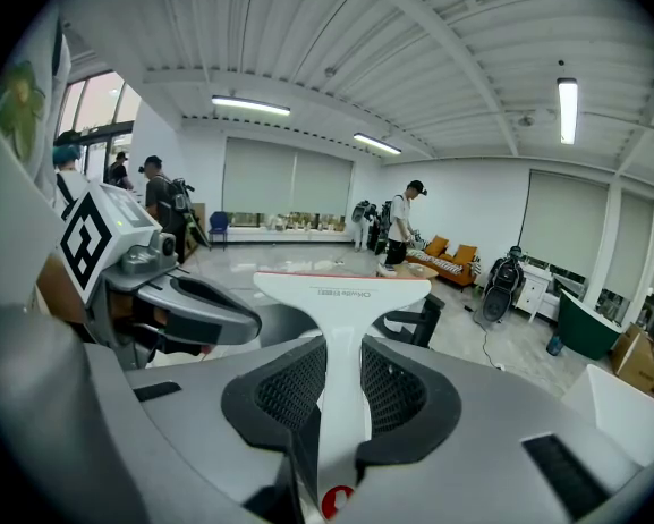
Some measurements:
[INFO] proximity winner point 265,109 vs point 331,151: point 265,109
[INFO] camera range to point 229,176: 3.6 m
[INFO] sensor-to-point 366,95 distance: 1.8 m
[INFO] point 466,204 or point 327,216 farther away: point 327,216
